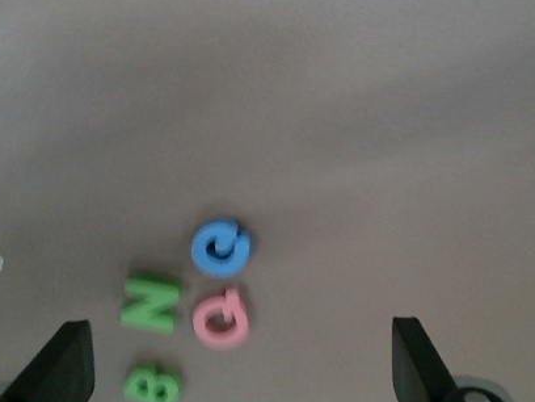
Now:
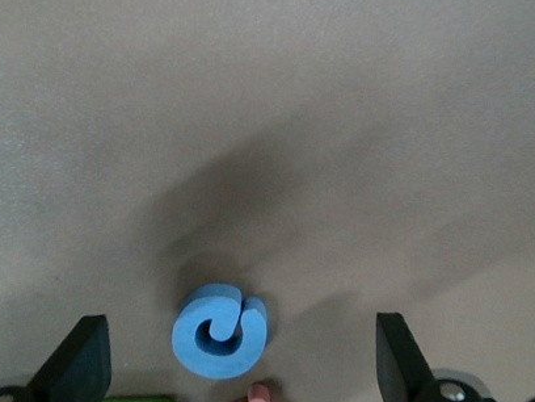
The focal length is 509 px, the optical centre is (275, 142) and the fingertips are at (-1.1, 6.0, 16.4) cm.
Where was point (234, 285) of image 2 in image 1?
[233, 221]
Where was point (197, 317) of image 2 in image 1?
[208, 233]
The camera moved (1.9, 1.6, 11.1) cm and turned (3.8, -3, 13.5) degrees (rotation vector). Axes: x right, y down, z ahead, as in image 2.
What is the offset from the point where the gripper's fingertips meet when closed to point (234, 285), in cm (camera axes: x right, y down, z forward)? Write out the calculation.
Match in image 1: (233, 221)
Lens distortion: small
Corrected for the turn = (233, 221) rotated by (-3.8, 3, -13.5) degrees = (283, 260)
Parallax in x = 283 - 234 = 49 px
Pixels from centre = 283 - 275 = 8 px
Depth = (focal length * move right - pixels from centre * move ahead) / parallax = (509 * 1.9 - 8 * 11.1) / 49 = (967.1 - 88.8) / 49 = 878.3 / 49 = 17.9 cm
Right of the camera = (x - centre x) * depth / focal length = (234 - 275) * 17.9 / 509 = -1.4 cm
Down from the camera = (y - centre y) * depth / focal length = (285 - 142) * 17.9 / 509 = 5.0 cm
From the fingertips = (right, down, depth) - fingertips = (-1.4, 5.0, 17.9) - (-1.1, 6.0, 16.4) = (-0.3, -1.0, 1.5) cm
Between the fingers? no
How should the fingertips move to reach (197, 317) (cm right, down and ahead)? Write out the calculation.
Match in image 1: (208, 233)
Lens distortion: small
Corrected for the turn = (208, 233) rotated by (-3.8, 3, -13.5) degrees = (261, 278)
Parallax in x = 261 - 197 = 64 px
Pixels from centre = 261 - 275 = -14 px
Depth = (focal length * move right - pixels from centre * move ahead) / parallax = (509 * 1.9 - (-14) * 11.1) / 64 = (967.1 - (-155.4)) / 64 = 1122.5 / 64 = 17.5 cm
Right of the camera = (x - centre x) * depth / focal length = (197 - 275) * 17.5 / 509 = -2.7 cm
Down from the camera = (y - centre y) * depth / focal length = (317 - 142) * 17.5 / 509 = 6.0 cm
From the fingertips = (right, down, depth) - fingertips = (-2.7, 6.0, 17.5) - (-1.1, 6.0, 16.4) = (-1.6, 0.0, 1.1) cm
Between the fingers? maybe
